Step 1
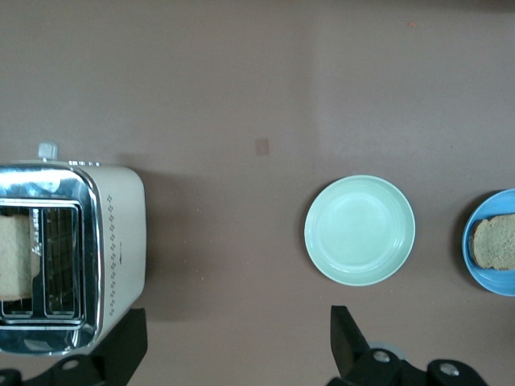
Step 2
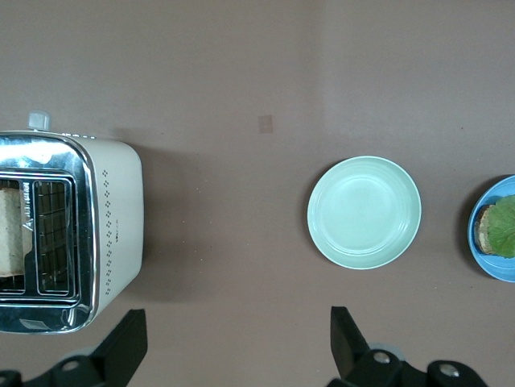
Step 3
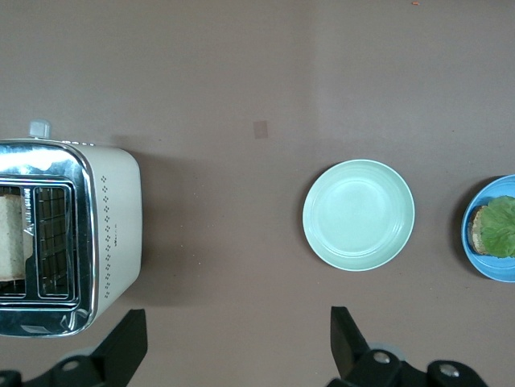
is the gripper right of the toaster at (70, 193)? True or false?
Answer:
True
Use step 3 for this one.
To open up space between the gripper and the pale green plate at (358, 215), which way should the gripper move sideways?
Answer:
left
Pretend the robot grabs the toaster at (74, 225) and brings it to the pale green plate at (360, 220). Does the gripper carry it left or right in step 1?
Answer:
right
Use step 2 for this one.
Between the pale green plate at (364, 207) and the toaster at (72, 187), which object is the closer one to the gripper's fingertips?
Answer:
toaster
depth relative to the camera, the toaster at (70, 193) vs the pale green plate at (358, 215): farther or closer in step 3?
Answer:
closer
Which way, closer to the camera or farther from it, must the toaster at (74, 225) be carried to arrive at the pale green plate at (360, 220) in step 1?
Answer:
farther
